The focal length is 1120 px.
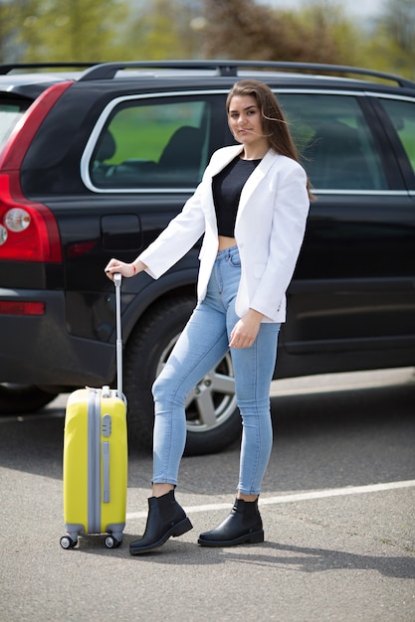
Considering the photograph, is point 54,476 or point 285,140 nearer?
point 285,140

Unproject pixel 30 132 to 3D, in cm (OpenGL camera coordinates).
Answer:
(-85, 86, -540)

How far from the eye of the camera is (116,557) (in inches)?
164

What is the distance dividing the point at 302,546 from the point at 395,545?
1.19 feet

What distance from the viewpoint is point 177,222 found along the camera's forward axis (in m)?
4.43

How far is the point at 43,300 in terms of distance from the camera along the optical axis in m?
5.22

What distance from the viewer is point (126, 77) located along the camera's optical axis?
5863 mm

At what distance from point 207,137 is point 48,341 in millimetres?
1465

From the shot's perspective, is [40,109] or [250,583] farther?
[40,109]

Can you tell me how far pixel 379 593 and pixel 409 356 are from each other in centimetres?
266

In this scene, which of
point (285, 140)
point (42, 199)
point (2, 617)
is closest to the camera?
point (2, 617)

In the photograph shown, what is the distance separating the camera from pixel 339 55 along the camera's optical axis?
114 ft

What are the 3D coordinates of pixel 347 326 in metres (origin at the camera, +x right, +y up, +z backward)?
(0.75, -0.08, -6.02)

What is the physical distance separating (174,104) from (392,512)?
2451mm

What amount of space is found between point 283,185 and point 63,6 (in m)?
39.2

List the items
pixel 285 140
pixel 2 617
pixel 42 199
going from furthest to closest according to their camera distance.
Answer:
pixel 42 199, pixel 285 140, pixel 2 617

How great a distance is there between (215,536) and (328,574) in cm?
52

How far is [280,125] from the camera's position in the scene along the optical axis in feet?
13.8

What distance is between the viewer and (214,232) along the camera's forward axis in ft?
14.0

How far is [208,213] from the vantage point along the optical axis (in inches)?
169

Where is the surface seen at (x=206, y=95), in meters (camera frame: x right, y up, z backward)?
(-0.01, 1.15, -6.00)

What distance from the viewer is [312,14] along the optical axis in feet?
152
